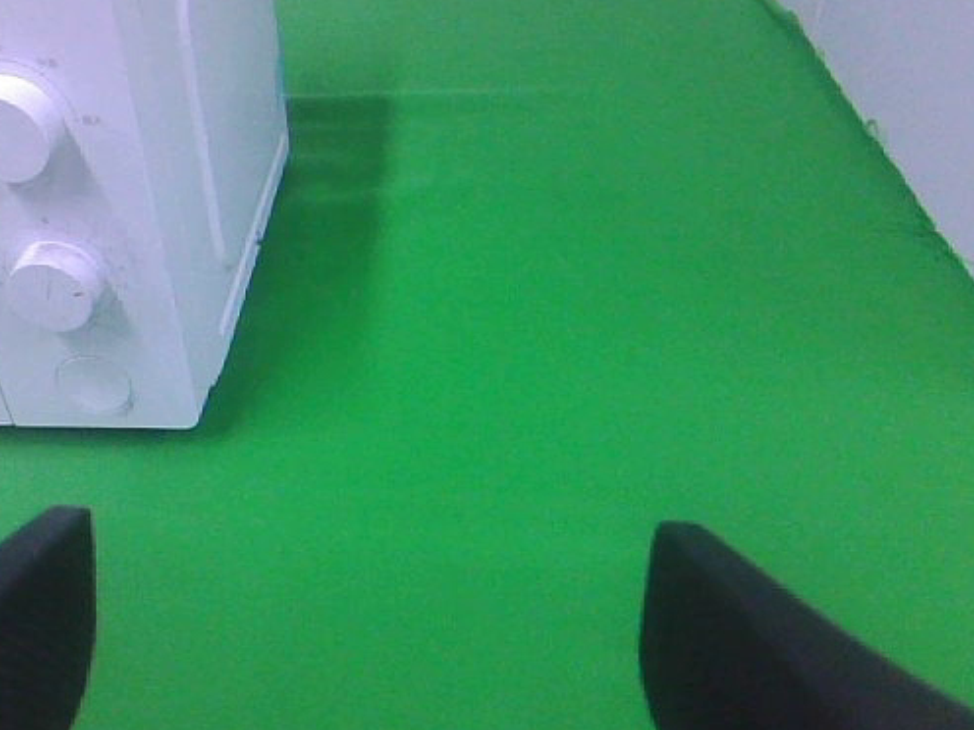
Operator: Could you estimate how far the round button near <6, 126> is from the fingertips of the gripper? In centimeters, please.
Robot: 29.8
